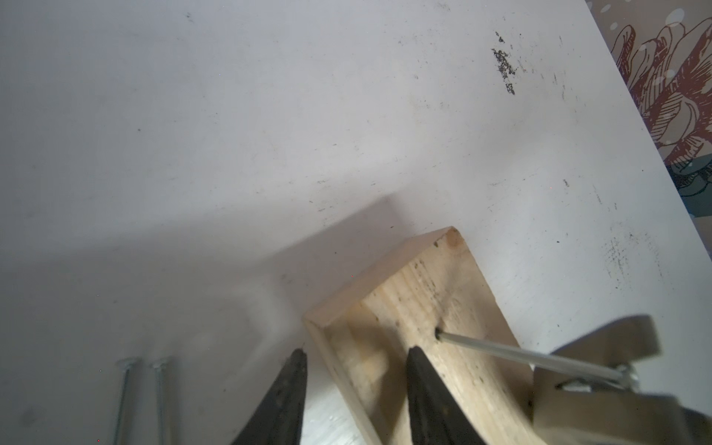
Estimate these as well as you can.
For the TCP to aim directly at the wood block at pixel (x=443, y=292), the required in-plane correction is 40 mm to the right and 10 mm up.
The approach depth from the fingertips to the wood block at pixel (x=443, y=292) is about 22 mm.
